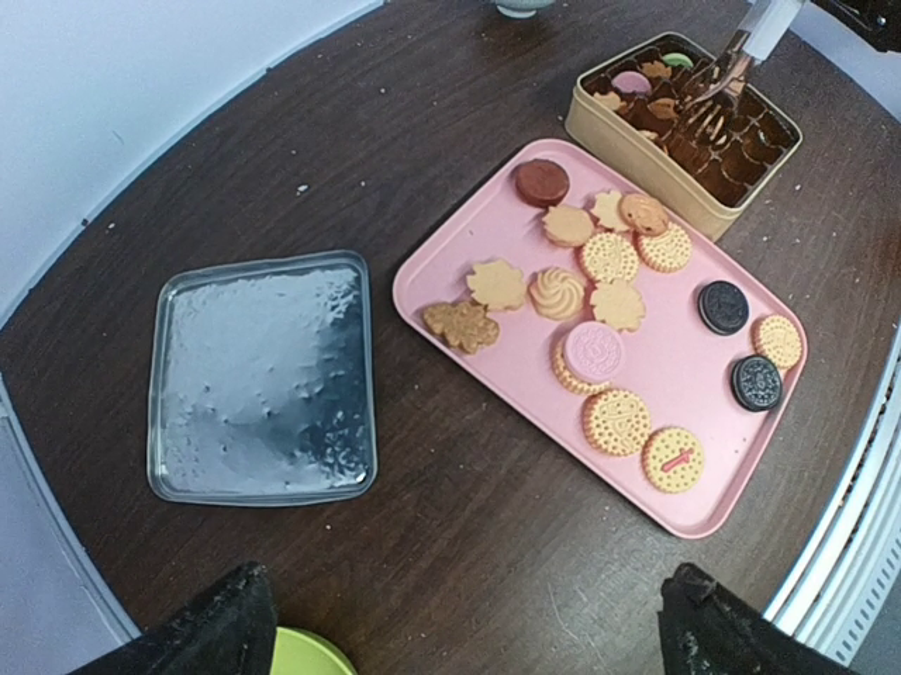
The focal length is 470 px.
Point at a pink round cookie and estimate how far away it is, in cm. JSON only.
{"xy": [593, 345], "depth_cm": 32.8}
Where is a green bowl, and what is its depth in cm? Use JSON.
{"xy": [304, 653], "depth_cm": 26.8}
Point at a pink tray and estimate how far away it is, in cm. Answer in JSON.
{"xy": [677, 362], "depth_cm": 33.9}
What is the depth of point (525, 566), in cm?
29.9
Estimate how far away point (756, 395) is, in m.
0.320
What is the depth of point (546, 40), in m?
0.456
